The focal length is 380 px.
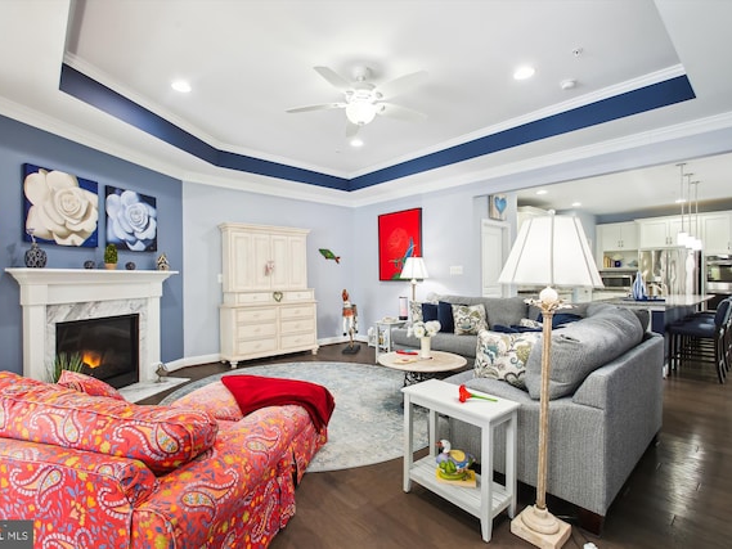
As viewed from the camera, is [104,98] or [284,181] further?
[284,181]

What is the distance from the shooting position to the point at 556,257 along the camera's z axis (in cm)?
171

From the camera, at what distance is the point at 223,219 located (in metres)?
5.24

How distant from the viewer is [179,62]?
2.92 meters

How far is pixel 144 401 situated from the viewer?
3563 mm

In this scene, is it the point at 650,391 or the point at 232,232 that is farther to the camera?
the point at 232,232

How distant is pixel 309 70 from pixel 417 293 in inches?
145

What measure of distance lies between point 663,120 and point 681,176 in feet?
9.56

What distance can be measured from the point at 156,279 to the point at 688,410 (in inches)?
214

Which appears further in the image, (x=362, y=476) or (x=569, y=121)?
(x=569, y=121)

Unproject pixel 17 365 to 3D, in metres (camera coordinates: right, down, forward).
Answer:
(-2.88, 0.75, 3.05)

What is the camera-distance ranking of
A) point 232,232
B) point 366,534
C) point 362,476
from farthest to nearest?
1. point 232,232
2. point 362,476
3. point 366,534

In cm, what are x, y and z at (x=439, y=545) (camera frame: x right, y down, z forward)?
(33, 123, 173)

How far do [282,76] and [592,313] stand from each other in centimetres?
352

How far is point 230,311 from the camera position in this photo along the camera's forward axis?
4996 mm

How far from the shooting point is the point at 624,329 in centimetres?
237

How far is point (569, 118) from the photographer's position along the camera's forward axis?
378 cm

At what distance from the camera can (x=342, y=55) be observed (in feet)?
9.57

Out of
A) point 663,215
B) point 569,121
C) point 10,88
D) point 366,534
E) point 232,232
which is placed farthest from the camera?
point 663,215

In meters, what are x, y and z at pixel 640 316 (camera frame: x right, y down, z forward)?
(2.28, 0.35, 3.22)

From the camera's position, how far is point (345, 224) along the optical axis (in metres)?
6.81

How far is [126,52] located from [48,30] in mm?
689

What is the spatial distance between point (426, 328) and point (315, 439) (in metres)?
1.30
